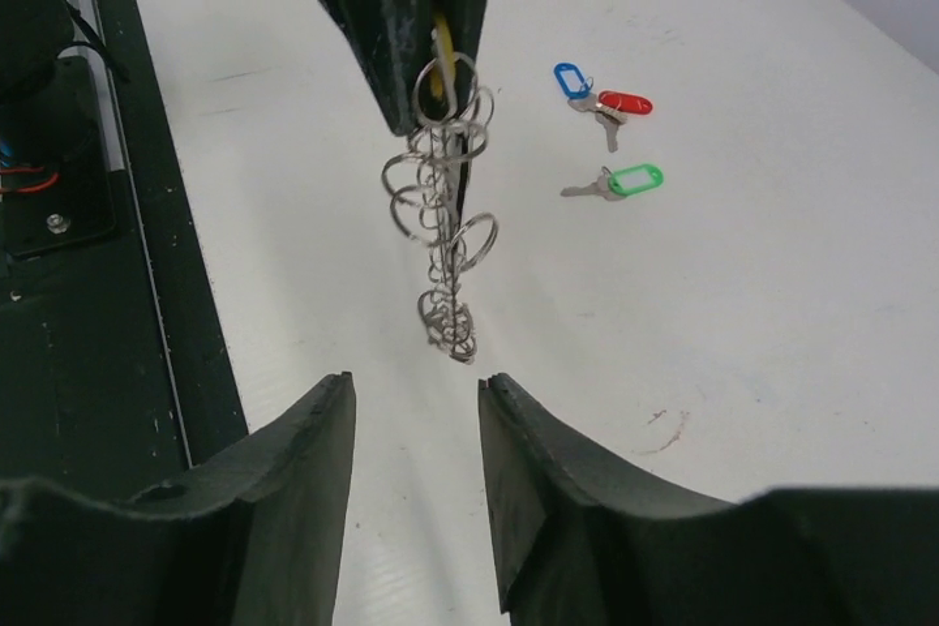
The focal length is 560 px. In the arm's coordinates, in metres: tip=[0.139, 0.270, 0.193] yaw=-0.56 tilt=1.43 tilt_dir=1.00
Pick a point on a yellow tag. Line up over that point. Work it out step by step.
Yellow tag: at (442, 29)
Going straight down, the gripper lands at: (404, 522)
Offset right in the picture ~ 0.003 m
Offset up in the picture ~ 0.062 m
Picture right, in the arm's axes = (cos(yaw), sin(yaw)) = (cos(-0.56), sin(-0.56)) = (0.847, -0.531)
Picture up, in the arm's axes = (-sin(yaw), cos(yaw)) = (0.531, 0.847)
Move = offset right * picture right + offset up * picture up = 0.003 * (0.847, -0.531) + 0.062 * (0.531, 0.847) = (0.035, 0.051) m
Goal = tip + move = (0.139, 0.270) + (0.035, 0.051) = (0.174, 0.321) m
Length of the move = sqrt(0.035**2 + 0.051**2) = 0.062 m
Already lined up (within 0.02 m)? 0.062 >= 0.02, so no
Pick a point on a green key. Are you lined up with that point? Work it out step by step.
Green key: at (622, 181)
Going straight down, the gripper lands at: (404, 522)
Offset right in the picture ~ 0.166 m
Offset up in the picture ~ 0.253 m
Picture right, in the arm's axes = (cos(yaw), sin(yaw)) = (cos(-0.56), sin(-0.56)) = (0.847, -0.531)
Picture up, in the arm's axes = (-sin(yaw), cos(yaw)) = (0.531, 0.847)
Move = offset right * picture right + offset up * picture up = 0.166 * (0.847, -0.531) + 0.253 * (0.531, 0.847) = (0.275, 0.126) m
Goal = tip + move = (0.139, 0.270) + (0.275, 0.126) = (0.414, 0.396) m
Length of the move = sqrt(0.275**2 + 0.126**2) = 0.302 m
Lined up (within 0.02 m)? 0.302 >= 0.02, so no
